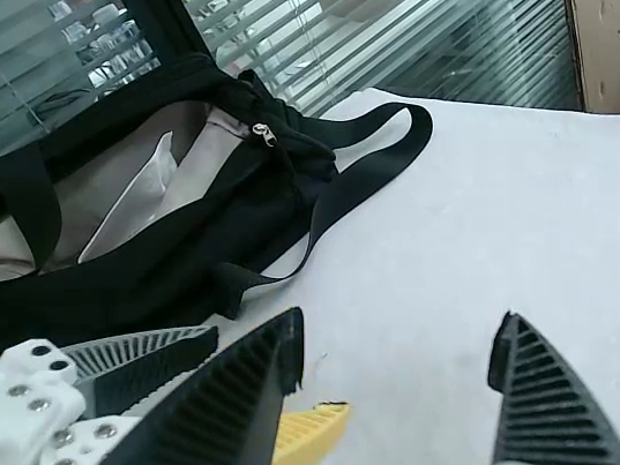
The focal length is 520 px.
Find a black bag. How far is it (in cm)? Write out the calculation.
Position in the image: (187, 268)
Edge pixels: (122, 89), (240, 298)
Apparent size = √((240 − 122)² + (298 − 89)²) = 240 px
Real size ≈ 22.4 cm
Depth = focal length × real size / apparent size = 520 × 22.4 / 240 = 48.5 cm
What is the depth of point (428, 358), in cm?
38.0
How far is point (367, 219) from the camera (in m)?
0.525
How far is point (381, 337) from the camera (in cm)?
41.1
